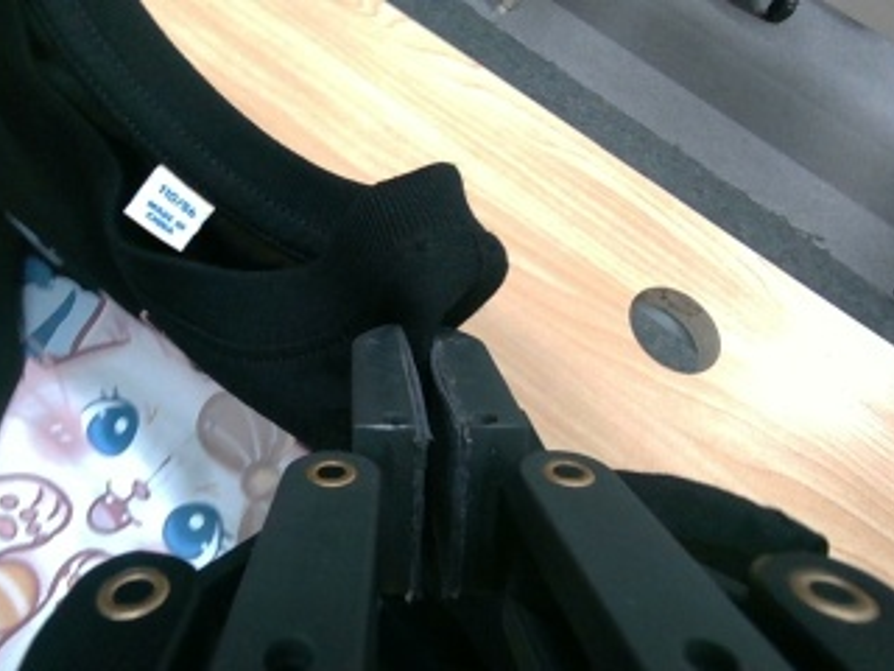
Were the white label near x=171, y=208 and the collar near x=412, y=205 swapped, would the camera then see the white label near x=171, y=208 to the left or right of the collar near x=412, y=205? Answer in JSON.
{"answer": "right"}
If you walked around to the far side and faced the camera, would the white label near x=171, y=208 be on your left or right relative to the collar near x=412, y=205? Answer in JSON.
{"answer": "right"}
